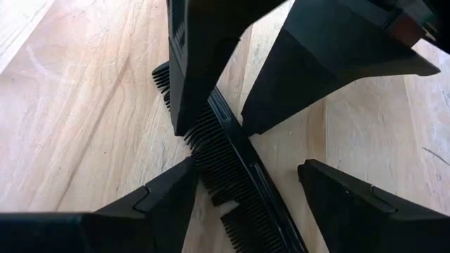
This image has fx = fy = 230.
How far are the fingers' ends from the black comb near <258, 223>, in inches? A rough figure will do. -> 1
